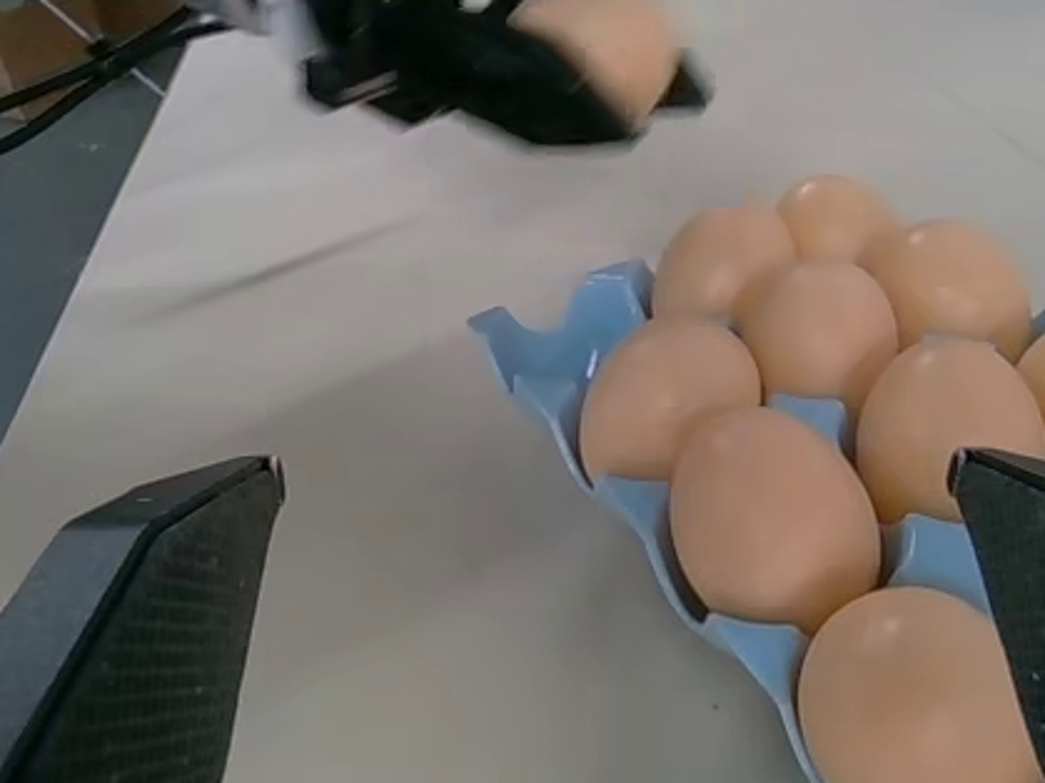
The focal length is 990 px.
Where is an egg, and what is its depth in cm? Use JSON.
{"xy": [771, 517], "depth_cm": 19.6}
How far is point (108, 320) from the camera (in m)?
0.355
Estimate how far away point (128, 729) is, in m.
0.067
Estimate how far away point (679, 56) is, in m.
0.264
